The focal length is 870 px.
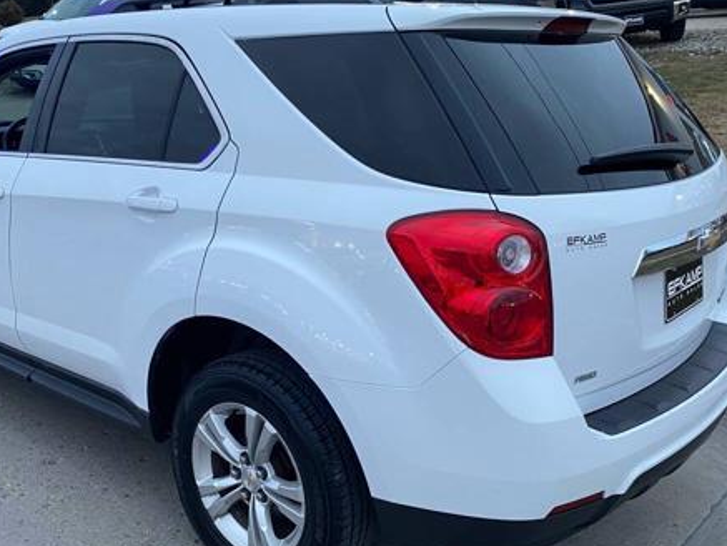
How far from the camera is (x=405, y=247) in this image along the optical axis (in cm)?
229

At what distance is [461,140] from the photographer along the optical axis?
2.36 m

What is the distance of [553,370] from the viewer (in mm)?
2318

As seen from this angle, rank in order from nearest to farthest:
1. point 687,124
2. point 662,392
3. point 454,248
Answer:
1. point 454,248
2. point 662,392
3. point 687,124

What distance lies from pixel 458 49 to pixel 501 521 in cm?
130

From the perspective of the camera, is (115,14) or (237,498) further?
(115,14)

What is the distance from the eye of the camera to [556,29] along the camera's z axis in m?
2.80

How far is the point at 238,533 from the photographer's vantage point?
2.87 m

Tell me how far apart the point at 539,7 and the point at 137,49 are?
1.40 m

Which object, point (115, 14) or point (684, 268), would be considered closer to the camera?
point (684, 268)

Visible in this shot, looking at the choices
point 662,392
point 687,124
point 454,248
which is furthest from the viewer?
point 687,124

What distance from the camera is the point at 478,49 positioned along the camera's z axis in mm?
2547

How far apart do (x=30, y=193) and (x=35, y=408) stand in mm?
1304

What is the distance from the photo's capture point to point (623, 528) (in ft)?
10.9

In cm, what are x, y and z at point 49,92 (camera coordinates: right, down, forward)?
(-126, -72, 344)

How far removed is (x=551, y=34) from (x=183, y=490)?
76.4 inches

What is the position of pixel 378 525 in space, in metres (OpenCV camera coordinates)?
(0.04, 0.74, 2.54)

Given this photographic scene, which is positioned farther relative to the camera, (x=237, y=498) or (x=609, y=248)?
(x=237, y=498)

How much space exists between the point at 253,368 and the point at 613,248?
108cm

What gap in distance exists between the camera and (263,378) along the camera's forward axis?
257cm

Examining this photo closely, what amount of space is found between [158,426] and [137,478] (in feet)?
1.91

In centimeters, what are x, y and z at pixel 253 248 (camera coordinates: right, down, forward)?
(-32, -7, 257)

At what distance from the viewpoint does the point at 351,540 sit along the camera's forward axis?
8.32ft
